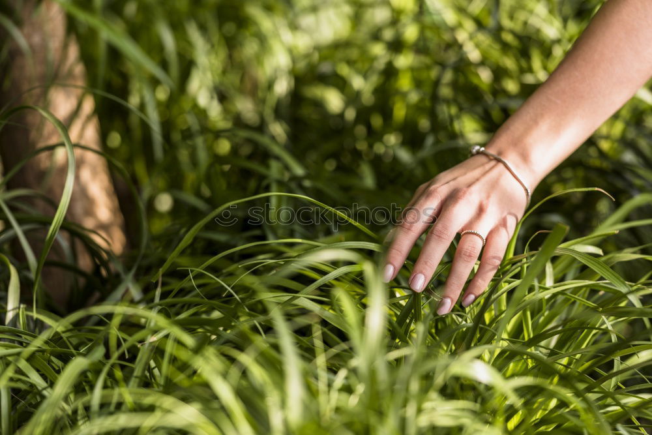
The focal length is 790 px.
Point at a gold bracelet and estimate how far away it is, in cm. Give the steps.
Position in the image: (504, 163)
Opposite edges: (474, 145), (531, 194)
Apparent span = √((531 − 474)² + (194 − 145)²) = 75 px
Physical span ≈ 6.0 cm
Distance from the camera = focal length × physical span / apparent span = 790 × 6.0 / 75 = 63.2 cm
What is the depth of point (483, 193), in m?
0.586
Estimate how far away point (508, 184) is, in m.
0.595
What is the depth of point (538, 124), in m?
0.604
